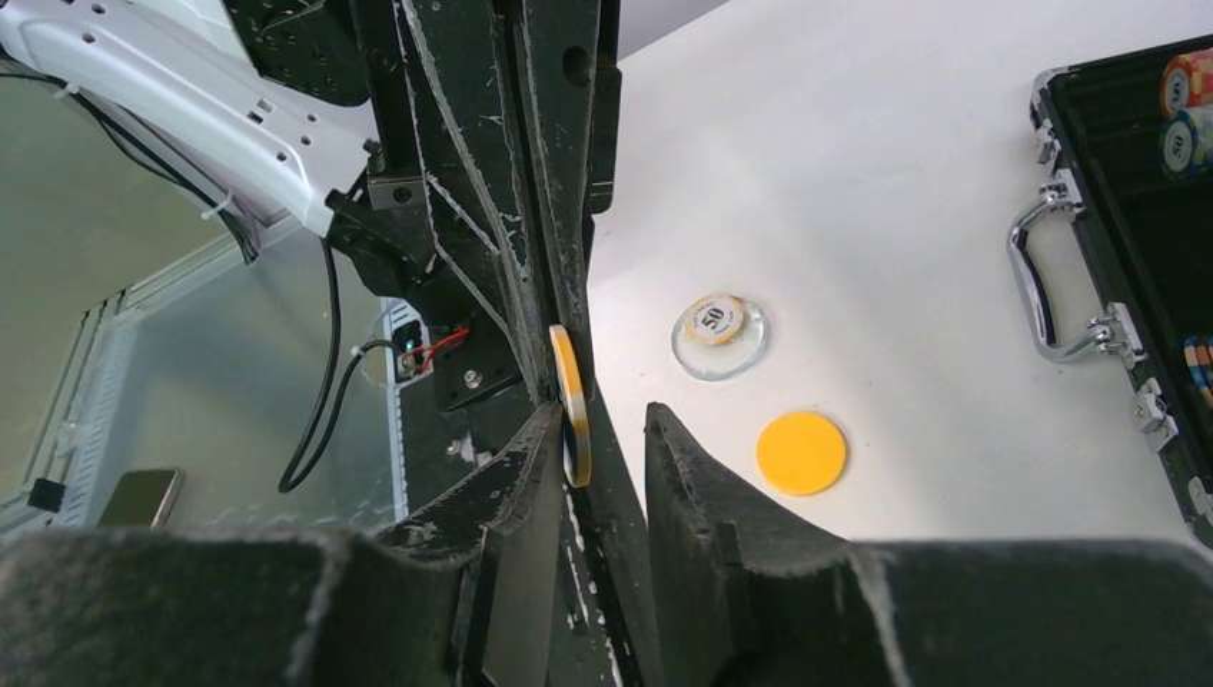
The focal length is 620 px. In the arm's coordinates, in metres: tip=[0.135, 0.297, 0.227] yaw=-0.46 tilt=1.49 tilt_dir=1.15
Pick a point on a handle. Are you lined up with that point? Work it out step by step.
Handle: at (1059, 196)
Spot straight below the gripper: (605, 413)
Offset right in the image ≈ 0.195 m
Offset up in the image ≈ 0.192 m
Image right, in the arm's axes = (cos(yaw), sin(yaw)) = (cos(-0.46), sin(-0.46)) = (0.896, -0.444)
Image up, in the arm's axes = (-sin(yaw), cos(yaw)) = (0.444, 0.896)
Move = offset right × image right + offset up × image up = 0.195 × (0.896, -0.444) + 0.192 × (0.444, 0.896) = (0.260, 0.085) m
Target = tip + move = (0.135, 0.297) + (0.260, 0.085) = (0.395, 0.382) m
Length of the move = √(0.260² + 0.085²) = 0.274 m
Lined up (within 0.02 m)? 0.274 ≥ 0.02, so no
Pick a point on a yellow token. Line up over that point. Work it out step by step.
Yellow token: at (801, 447)
Spot straight below the gripper: (605, 413)
Offset right in the image ≈ 0.028 m
Offset up in the image ≈ 0.080 m, ignoring height (the point only appears below the landing spot because of the viewpoint)
Image right, in the arm's axes = (cos(yaw), sin(yaw)) = (cos(-0.46), sin(-0.46)) = (0.896, -0.444)
Image up, in the arm's axes = (-sin(yaw), cos(yaw)) = (0.444, 0.896)
Move = offset right × image right + offset up × image up = 0.028 × (0.896, -0.444) + 0.080 × (0.444, 0.896) = (0.061, 0.059) m
Target = tip + move = (0.135, 0.297) + (0.061, 0.059) = (0.196, 0.356) m
Length of the move = √(0.061² + 0.059²) = 0.085 m
Lined up to begin with (within 0.02 m)? 0.085 ≥ 0.02, so no
